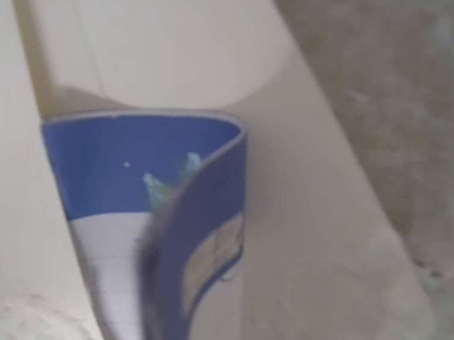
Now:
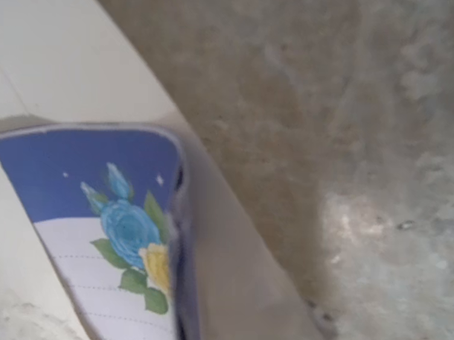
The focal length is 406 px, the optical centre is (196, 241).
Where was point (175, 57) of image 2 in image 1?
[333, 8]
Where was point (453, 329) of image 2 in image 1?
out of view
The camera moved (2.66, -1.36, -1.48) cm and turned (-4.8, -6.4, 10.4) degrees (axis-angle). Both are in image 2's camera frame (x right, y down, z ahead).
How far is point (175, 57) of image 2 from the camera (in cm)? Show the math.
Match in image 1: (333, 8)
Lens distortion: small, but non-square pixels can throw off triangulation
Depth: about 7.7 cm
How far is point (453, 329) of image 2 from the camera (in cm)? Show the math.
Match in image 1: out of view, so can't triangulate
Depth: about 9.6 cm
